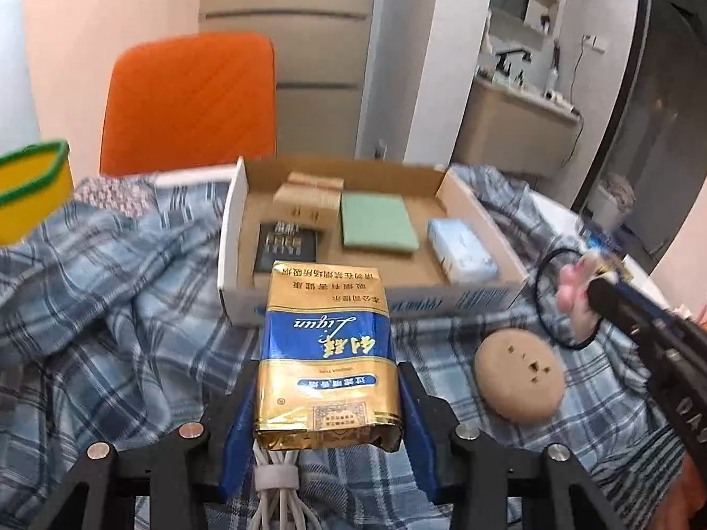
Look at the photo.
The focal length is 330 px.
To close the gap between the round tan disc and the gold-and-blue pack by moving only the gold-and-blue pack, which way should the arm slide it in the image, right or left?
right
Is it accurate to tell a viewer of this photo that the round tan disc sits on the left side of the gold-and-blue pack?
no
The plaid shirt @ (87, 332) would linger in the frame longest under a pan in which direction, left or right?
left
